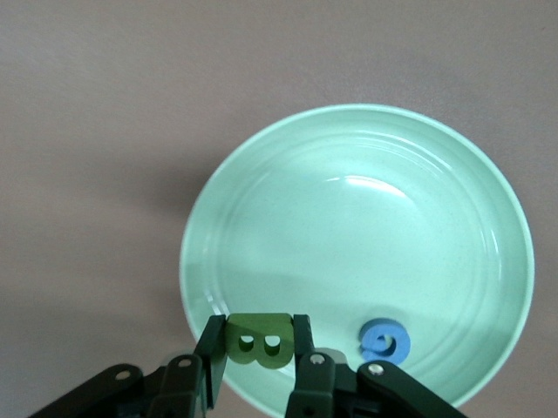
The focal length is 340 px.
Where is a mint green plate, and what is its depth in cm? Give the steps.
Pixel: (349, 236)
Edge pixels: (198, 197), (532, 285)
Apparent size = √((532 - 198)² + (285 - 197)²) = 345 px
Actual size ≈ 19.4 cm
Depth = focal length × actual size / apparent size = 340 × 19.4 / 345 = 19.1 cm
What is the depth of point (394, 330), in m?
0.21
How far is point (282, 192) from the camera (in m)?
0.21
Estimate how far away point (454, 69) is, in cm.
19.4
